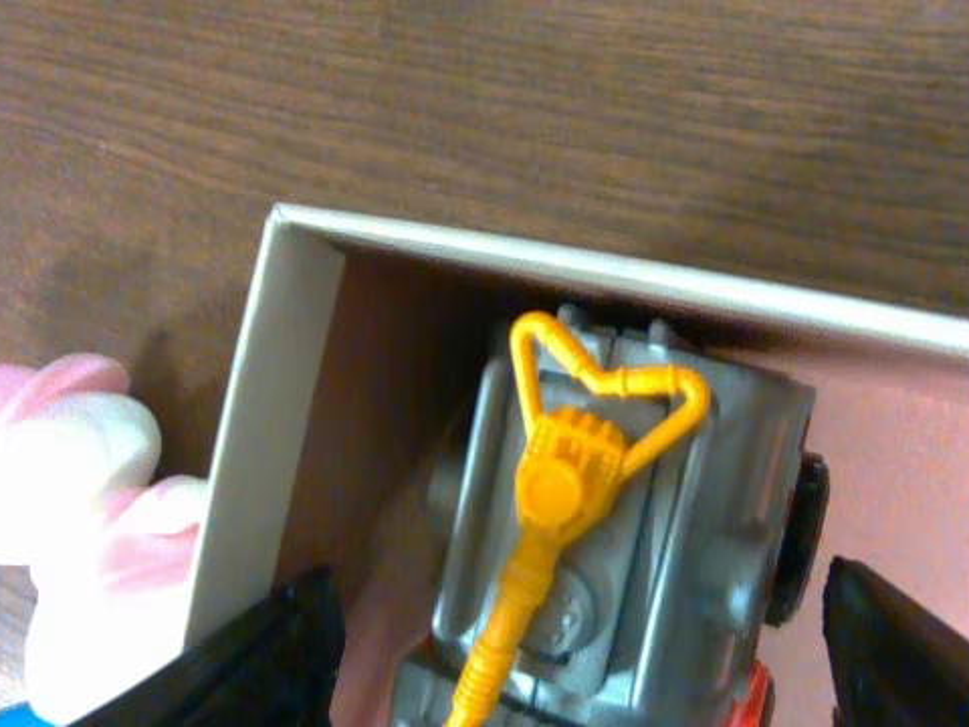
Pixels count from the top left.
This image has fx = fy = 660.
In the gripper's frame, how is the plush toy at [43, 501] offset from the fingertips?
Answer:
13.3 cm left, 3.0 cm down and 6.2 cm forward
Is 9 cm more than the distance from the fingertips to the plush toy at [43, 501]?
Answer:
no
